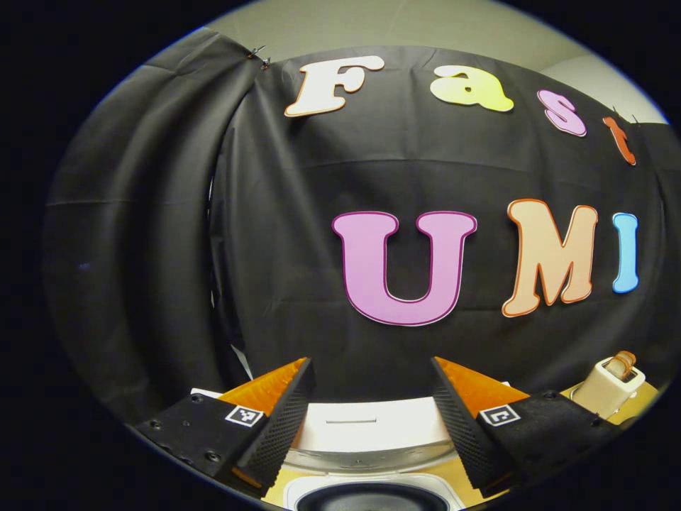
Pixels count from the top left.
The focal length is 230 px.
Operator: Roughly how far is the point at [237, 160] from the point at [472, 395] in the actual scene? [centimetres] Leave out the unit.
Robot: 64.5
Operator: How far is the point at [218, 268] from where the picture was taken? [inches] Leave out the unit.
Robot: 19.2
